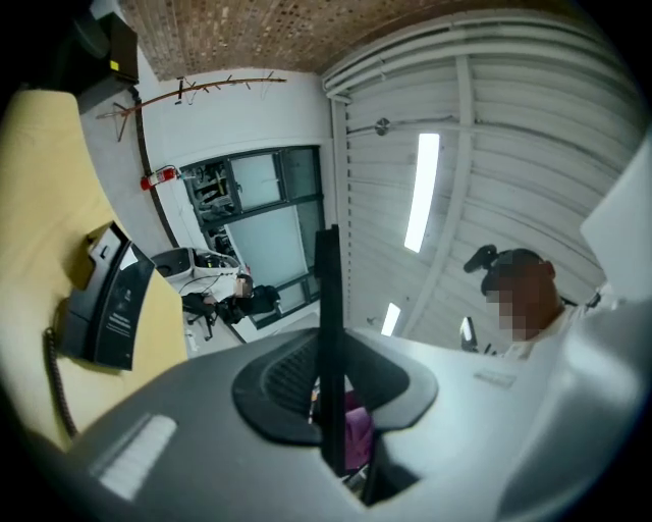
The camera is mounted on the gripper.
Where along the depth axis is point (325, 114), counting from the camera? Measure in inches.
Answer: 71.7in
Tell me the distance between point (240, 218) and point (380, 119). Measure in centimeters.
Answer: 216.6cm
